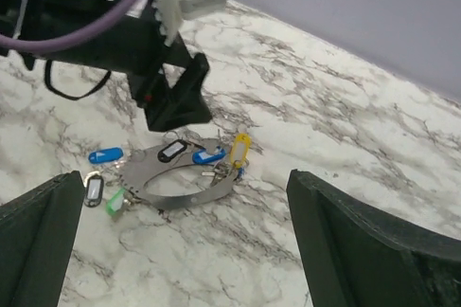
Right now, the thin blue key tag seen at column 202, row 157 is 372 mm from the gripper tips.
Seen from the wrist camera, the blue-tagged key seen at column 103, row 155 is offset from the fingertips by 126 mm left.
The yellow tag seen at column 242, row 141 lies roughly 367 mm from the fingertips.
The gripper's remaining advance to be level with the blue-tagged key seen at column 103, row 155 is 233 mm.
